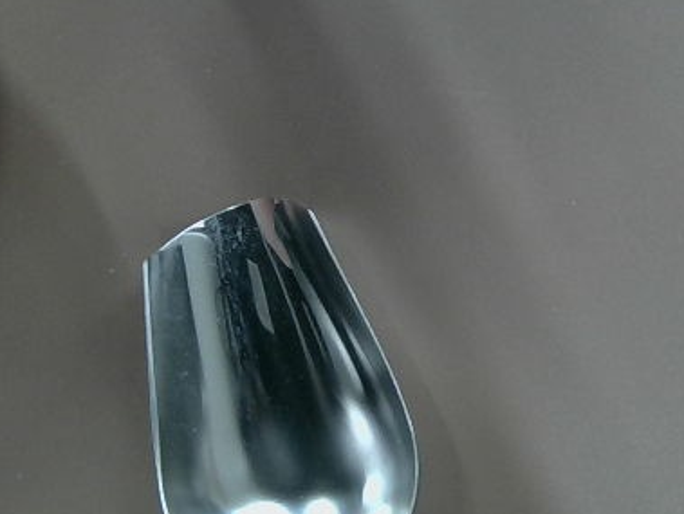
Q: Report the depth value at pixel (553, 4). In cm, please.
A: Pixel (553, 4) sits about 29 cm away.
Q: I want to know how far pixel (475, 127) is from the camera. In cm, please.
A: The depth is 30 cm.
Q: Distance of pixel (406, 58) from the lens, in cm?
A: Depth: 31 cm.
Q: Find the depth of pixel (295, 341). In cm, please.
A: About 30 cm.
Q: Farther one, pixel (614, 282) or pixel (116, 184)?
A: Looks like pixel (116, 184).
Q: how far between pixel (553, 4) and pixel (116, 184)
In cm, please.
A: About 18 cm, straight-line.
